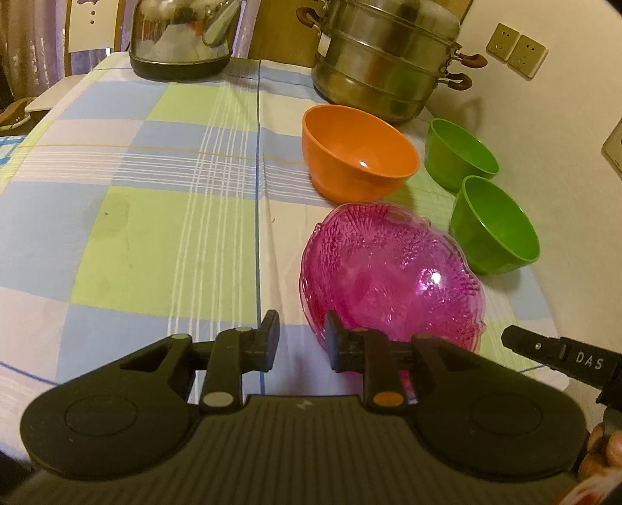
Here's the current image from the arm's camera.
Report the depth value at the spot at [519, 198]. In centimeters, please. 43.5 cm
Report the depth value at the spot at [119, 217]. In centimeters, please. 25.6 cm
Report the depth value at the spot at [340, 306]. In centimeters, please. 24.7 cm
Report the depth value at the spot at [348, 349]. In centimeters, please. 9.4 cm
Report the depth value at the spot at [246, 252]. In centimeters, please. 27.8 cm
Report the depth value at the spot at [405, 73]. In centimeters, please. 42.7 cm
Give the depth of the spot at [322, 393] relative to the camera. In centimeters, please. 21.3 cm
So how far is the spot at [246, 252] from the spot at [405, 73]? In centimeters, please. 42.0 cm
